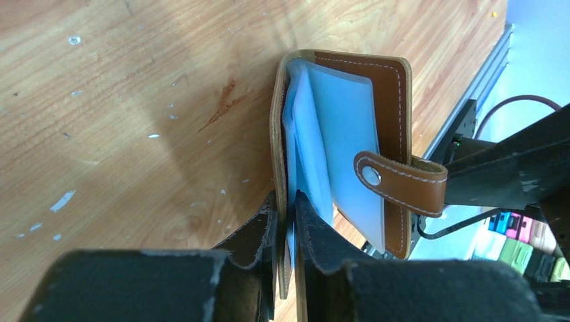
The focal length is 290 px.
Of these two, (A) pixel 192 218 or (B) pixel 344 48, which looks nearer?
(A) pixel 192 218

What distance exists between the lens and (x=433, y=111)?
332 mm

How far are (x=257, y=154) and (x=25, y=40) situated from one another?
0.100m

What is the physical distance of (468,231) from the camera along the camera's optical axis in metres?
0.687

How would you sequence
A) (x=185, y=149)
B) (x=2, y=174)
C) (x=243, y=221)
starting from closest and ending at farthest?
(x=2, y=174) < (x=185, y=149) < (x=243, y=221)

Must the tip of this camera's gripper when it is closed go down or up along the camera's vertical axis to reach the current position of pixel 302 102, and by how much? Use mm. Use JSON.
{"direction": "up", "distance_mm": 44}

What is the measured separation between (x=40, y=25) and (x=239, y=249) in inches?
3.48

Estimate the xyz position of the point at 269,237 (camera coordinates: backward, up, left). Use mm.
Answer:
(-89, -23, 7)

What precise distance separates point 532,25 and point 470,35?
238 mm

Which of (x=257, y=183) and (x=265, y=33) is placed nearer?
(x=265, y=33)

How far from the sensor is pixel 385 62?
4.30 inches

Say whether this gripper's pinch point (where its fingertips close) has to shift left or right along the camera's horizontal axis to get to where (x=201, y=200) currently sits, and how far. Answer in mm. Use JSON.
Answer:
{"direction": "left", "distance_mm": 41}

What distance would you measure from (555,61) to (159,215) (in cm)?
67.5

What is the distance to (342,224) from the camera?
0.243 meters

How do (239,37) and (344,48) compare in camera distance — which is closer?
(239,37)

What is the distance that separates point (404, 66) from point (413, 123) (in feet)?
0.701

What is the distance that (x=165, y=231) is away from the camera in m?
0.130

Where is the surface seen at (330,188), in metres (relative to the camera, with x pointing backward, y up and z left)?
(-0.160, -0.014, -0.022)

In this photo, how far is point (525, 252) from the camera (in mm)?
3325

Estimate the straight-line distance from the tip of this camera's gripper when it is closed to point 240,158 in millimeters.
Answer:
32

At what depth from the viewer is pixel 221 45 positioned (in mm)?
128

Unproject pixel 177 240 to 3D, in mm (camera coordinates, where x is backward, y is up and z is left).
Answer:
(-136, -36, 53)

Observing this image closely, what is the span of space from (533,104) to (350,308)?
2.383 feet

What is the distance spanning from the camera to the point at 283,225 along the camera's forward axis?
0.119m

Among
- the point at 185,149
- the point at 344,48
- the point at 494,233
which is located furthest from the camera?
the point at 494,233

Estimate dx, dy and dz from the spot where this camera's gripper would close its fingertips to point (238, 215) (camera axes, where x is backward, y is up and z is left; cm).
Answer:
(-1.0, -1.1, 2.7)

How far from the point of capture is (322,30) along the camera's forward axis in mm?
171
